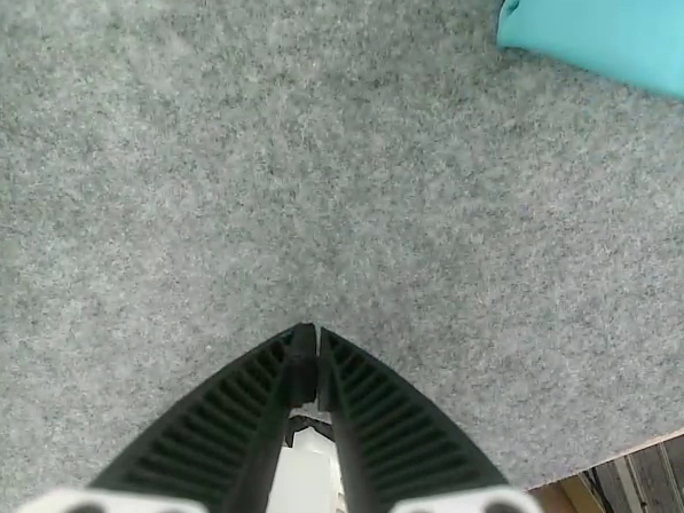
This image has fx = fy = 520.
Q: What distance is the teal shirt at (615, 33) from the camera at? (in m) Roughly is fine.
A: 0.19 m.
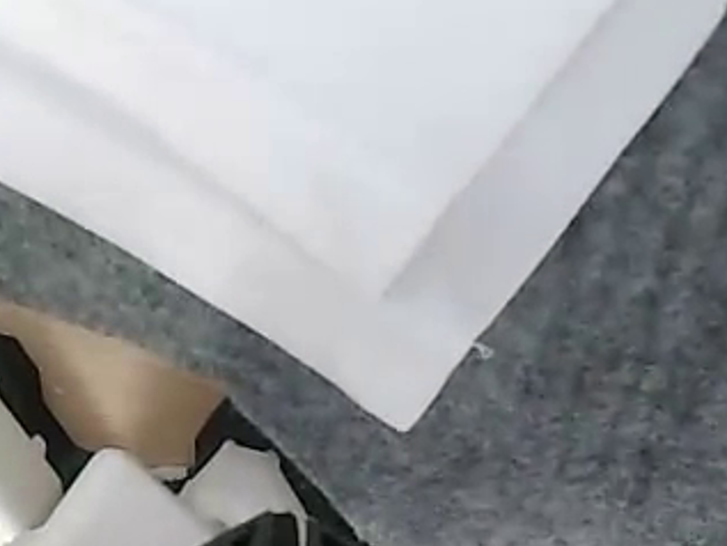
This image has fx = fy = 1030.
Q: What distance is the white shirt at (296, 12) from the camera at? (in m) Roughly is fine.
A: 0.14 m.
